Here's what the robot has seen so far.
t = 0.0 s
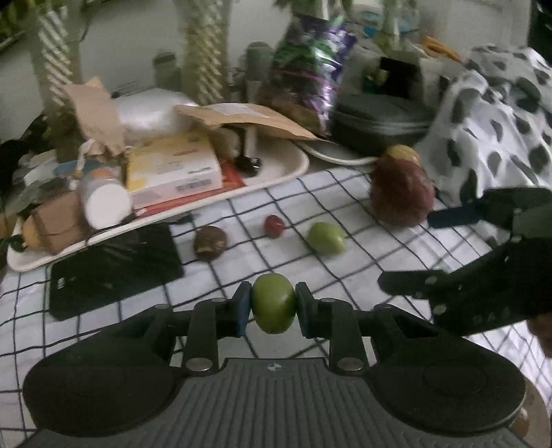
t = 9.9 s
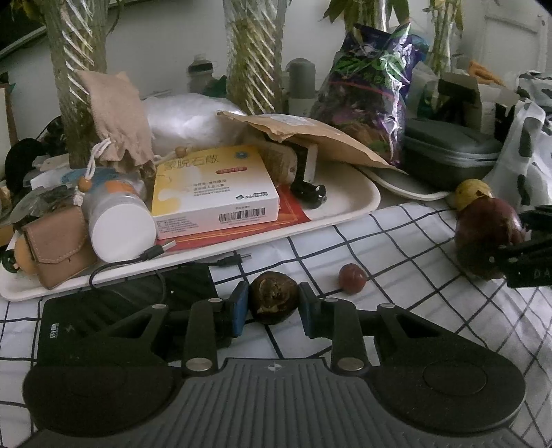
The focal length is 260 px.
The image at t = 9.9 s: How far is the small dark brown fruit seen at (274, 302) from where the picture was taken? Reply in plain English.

Roughly 13.7 cm from the viewpoint.

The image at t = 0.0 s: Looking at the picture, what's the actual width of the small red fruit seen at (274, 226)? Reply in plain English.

Around 2.2 cm across.

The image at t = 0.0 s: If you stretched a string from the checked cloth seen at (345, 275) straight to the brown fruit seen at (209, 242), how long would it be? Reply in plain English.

About 12.5 cm.

